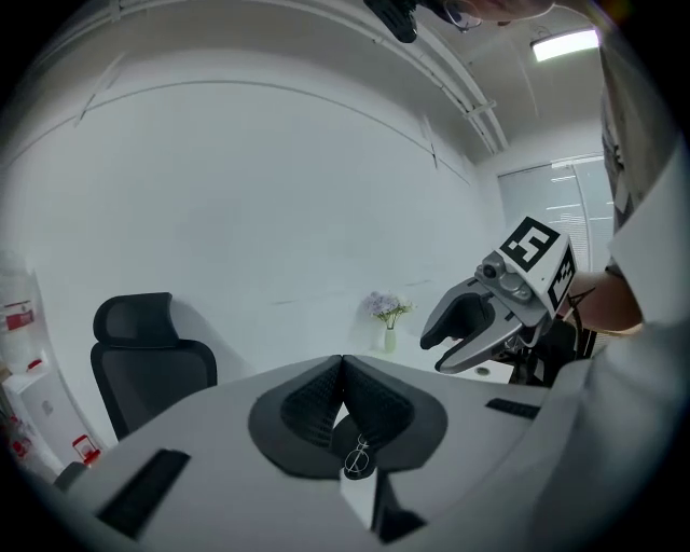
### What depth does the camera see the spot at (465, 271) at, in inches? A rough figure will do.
51 in

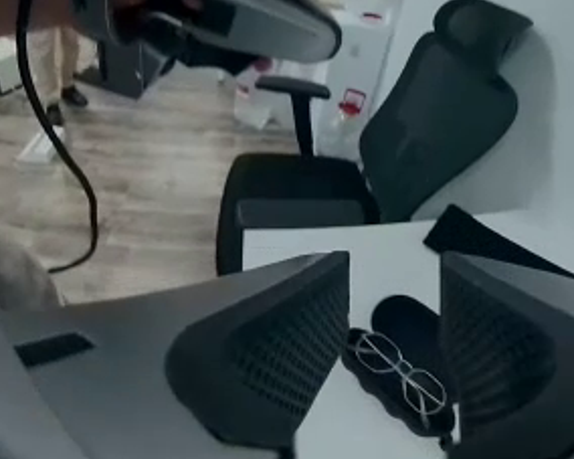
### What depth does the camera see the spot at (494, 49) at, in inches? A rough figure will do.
18 in

